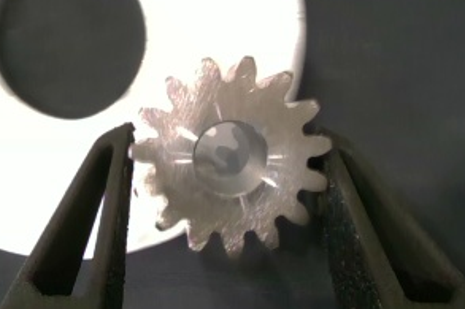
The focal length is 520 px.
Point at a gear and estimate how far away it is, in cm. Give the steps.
Position in the image: (229, 152)
Endpoints: (202, 67), (267, 246)
Span in pixels = √((267 − 202)² + (246 − 67)²) = 190 px
Real span ≈ 4.0 cm
Depth = focal length × real span ÷ span in pixels = 520 × 4.0 ÷ 190 = 10.9 cm
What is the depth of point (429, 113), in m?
0.166
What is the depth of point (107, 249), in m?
0.085
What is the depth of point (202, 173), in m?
0.109
